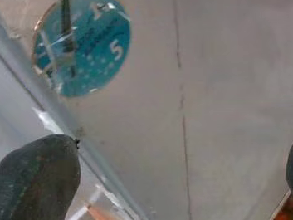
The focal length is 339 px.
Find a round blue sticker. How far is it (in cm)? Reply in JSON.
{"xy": [83, 41], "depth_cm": 22.3}
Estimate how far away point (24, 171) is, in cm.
7.1
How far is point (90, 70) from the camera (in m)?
0.236
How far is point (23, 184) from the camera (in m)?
0.068
